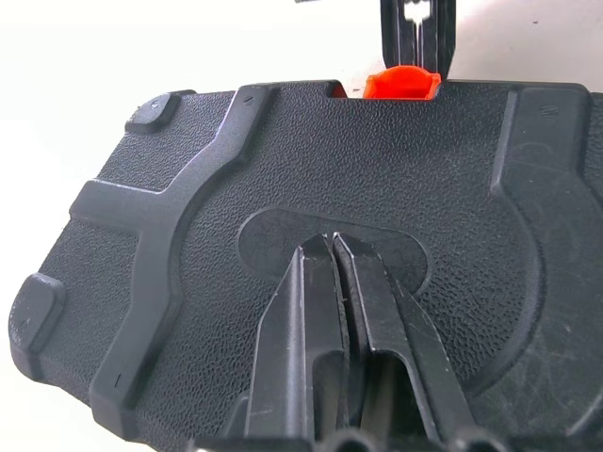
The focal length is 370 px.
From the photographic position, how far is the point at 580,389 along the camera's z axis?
0.07m

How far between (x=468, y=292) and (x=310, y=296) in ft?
0.15

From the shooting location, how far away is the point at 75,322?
0.13m

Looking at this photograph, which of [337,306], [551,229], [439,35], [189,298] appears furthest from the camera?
[439,35]

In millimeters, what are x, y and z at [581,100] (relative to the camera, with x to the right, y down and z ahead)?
(81, -38, 106)

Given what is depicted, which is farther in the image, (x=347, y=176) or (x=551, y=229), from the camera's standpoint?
(x=347, y=176)

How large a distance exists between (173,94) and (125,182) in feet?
0.17

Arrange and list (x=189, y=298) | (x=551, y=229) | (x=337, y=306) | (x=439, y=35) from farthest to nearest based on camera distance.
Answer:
(x=439, y=35) > (x=189, y=298) > (x=551, y=229) > (x=337, y=306)

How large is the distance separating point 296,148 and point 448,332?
2.91 inches

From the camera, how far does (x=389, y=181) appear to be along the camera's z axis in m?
0.11

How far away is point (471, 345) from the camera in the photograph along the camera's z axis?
85 millimetres

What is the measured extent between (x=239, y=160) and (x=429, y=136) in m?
0.06

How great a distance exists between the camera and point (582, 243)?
0.281ft

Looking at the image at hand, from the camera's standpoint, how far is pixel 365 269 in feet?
0.25

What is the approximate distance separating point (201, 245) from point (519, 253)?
0.09m

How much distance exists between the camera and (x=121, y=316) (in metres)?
0.12

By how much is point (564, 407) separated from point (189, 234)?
10.7cm

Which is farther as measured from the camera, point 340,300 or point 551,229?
point 551,229

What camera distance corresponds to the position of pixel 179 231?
12.3cm

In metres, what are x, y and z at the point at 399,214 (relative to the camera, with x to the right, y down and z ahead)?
(0.028, -0.004, 0.107)

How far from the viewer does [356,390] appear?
0.06 m

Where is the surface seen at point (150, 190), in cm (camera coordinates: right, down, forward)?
(-5.6, -1.4, 13.8)

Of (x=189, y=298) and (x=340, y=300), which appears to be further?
(x=189, y=298)
